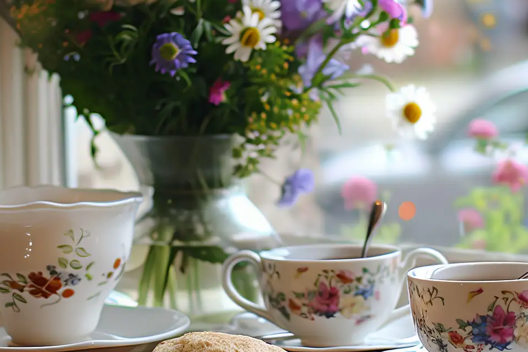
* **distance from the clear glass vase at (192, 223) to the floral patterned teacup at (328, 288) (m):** 0.150
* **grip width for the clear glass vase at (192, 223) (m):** 0.085
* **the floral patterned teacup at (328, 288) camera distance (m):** 0.727
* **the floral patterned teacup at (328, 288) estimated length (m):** 0.128
